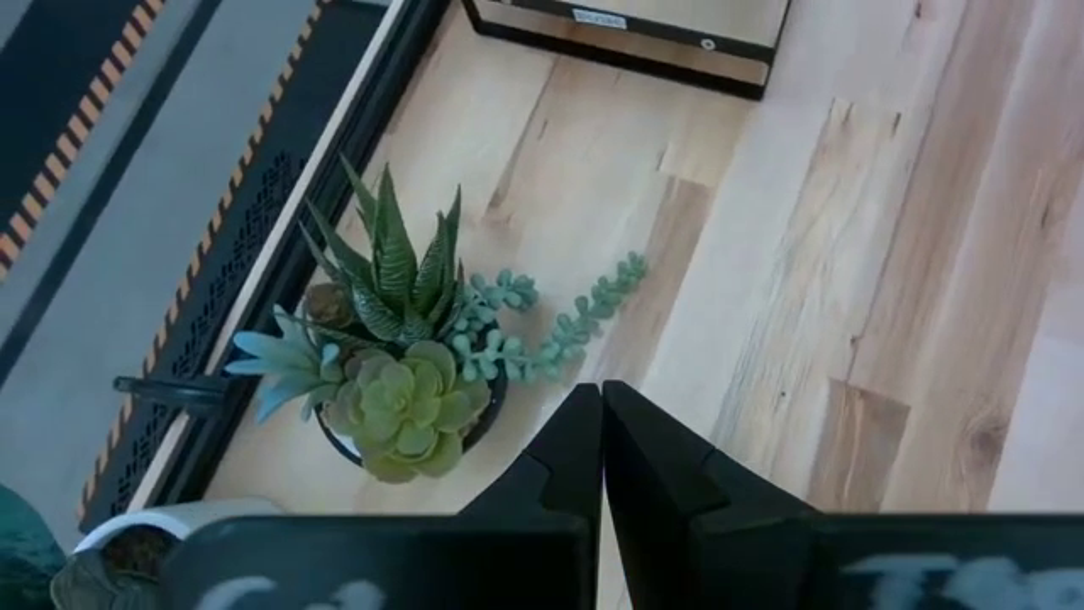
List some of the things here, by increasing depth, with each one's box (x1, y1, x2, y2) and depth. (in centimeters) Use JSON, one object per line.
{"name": "green succulent plant", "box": [303, 158, 462, 349], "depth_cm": 24.2}
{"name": "green succulent plant", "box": [322, 341, 489, 483], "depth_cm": 24.9}
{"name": "green succulent plant", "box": [225, 305, 346, 422], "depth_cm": 25.3}
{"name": "green succulent plant", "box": [445, 252, 647, 383], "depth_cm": 26.3}

